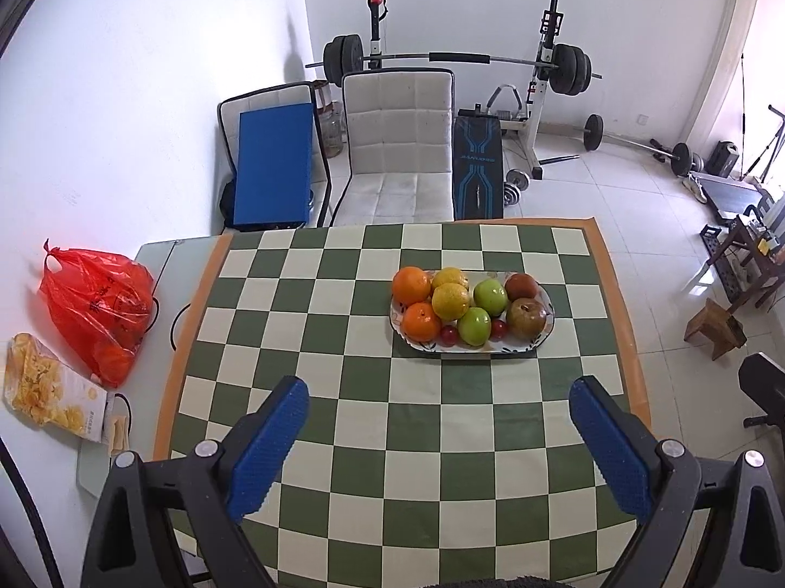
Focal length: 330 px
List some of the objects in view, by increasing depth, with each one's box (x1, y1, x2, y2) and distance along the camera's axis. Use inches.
yellow fruit: [431, 283, 470, 321], 18.5 in
brown pear: [506, 298, 547, 341], 19.0 in
green apple: [457, 307, 491, 347], 19.2 in
orange fruit: [402, 302, 442, 343], 19.2 in
oval fruit plate: [390, 270, 554, 355], 20.2 in
orange fruit: [392, 266, 431, 306], 20.2 in
green apple: [473, 278, 508, 317], 20.4 in
yellow fruit: [432, 267, 469, 289], 20.6 in
red apple: [505, 273, 539, 301], 20.7 in
white chair: [218, 81, 332, 227], 36.7 in
white chair: [332, 68, 454, 225], 42.4 in
barbell: [305, 35, 602, 95], 56.7 in
barbell: [539, 114, 704, 177], 77.9 in

